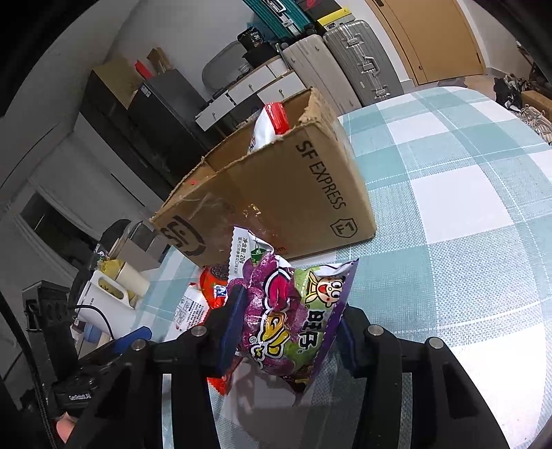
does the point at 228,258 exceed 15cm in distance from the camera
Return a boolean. true
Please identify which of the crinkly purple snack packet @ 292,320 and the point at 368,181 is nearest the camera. the crinkly purple snack packet @ 292,320
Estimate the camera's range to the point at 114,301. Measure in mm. 541mm
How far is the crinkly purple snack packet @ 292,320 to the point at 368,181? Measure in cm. 16.5cm
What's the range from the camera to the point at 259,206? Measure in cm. 14.7cm
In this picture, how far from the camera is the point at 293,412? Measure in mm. 105mm
